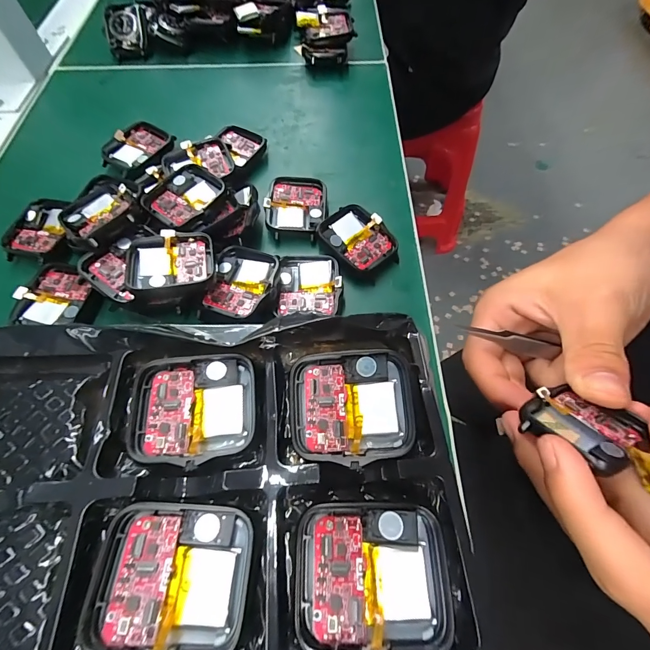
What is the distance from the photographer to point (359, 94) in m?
0.290

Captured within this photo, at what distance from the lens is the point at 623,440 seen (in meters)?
0.136

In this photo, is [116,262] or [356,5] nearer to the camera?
[116,262]

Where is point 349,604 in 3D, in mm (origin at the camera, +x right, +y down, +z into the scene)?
(7, 78, 96)

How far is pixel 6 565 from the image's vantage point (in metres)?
0.101

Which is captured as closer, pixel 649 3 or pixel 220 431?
pixel 220 431

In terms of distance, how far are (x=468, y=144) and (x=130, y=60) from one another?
0.761 m

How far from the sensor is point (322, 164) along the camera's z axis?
0.823 feet

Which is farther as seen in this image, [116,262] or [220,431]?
[116,262]

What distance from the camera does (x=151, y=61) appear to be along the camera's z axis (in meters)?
0.313

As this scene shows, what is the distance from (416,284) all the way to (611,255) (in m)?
0.100

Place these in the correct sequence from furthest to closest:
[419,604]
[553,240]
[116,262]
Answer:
[553,240]
[116,262]
[419,604]

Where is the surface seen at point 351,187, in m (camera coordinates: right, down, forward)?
(0.019, -0.096, 0.240)

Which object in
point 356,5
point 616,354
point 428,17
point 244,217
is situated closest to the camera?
point 616,354

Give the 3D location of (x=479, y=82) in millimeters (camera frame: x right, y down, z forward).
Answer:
(282, -443, 632)

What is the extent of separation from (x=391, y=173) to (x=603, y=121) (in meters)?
1.708

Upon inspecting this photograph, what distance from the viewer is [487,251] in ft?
3.578

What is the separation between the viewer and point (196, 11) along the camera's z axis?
311 mm

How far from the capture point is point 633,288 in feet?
0.543

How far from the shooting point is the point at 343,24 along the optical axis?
0.990 feet

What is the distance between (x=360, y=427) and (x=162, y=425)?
0.226 feet

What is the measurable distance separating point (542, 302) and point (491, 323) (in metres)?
0.029

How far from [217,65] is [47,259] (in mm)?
231
